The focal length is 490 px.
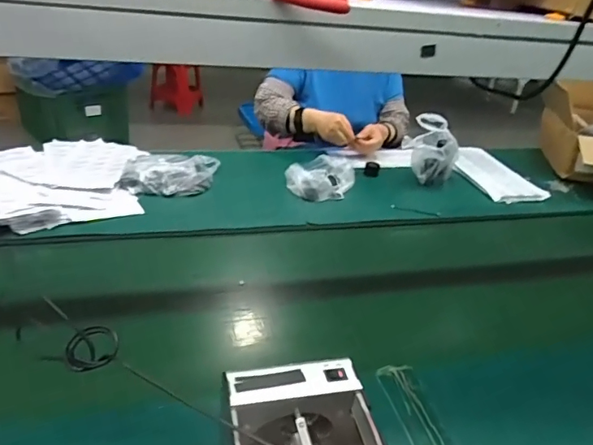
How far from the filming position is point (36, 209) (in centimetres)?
90.9

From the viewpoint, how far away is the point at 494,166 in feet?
4.614

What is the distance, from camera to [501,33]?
18.41 inches

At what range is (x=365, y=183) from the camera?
1.196 metres

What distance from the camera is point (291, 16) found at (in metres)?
0.408

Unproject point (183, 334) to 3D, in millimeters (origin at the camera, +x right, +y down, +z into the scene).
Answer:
(-214, 214, 923)

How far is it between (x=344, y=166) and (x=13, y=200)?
2.382ft

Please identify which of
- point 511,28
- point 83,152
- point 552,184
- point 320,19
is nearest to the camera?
point 320,19

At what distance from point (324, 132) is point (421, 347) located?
2.034 ft

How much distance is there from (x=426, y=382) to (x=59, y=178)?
37.12 inches

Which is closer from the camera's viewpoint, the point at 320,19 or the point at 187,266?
the point at 320,19

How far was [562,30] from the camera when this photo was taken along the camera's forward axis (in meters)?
0.453

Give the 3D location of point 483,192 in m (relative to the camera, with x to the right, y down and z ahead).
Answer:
(0.462, -0.073, 1.200)

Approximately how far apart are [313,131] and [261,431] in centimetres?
102.5

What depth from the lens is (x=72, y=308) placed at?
0.801 m

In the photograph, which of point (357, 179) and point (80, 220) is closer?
point (80, 220)

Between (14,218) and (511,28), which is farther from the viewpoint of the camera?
(14,218)

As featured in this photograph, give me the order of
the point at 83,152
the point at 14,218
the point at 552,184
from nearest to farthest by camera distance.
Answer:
the point at 14,218, the point at 83,152, the point at 552,184

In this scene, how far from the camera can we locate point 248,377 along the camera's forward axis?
1.449 feet

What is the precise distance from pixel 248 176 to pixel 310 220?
0.224 m

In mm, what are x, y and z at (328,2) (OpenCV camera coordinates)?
(26, -181, 398)

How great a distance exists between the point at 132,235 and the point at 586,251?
4.188ft

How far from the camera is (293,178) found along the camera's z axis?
111.3 cm
